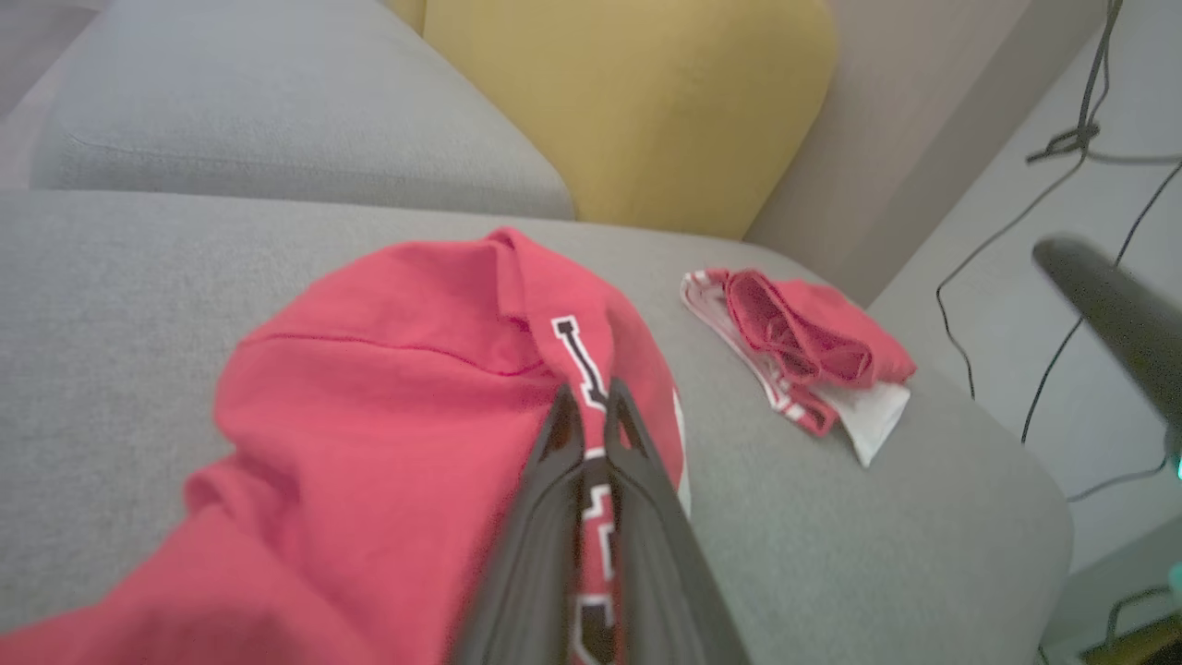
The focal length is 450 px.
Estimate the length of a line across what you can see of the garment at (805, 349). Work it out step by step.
Physical size ≈ 19.4 cm
Edge pixels: (709, 269), (895, 424)
Size in pixels = √((895 − 709)² + (424 − 269)²) = 242 px
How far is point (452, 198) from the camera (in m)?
0.526
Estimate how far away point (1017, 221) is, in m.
0.677
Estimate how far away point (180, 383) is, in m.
0.173
